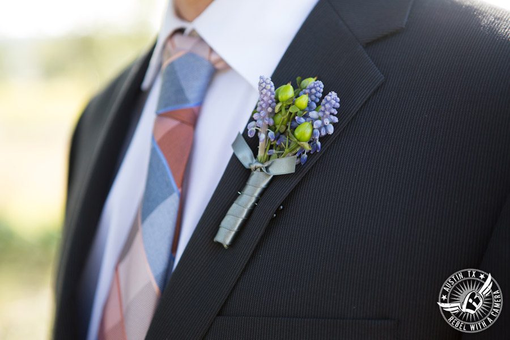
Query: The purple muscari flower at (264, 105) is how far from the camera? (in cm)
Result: 32.9 centimetres
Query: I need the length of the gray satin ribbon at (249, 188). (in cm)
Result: 5.1 centimetres
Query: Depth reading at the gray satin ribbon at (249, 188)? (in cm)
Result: 33.9 centimetres
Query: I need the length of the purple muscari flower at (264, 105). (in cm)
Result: 3.5 centimetres
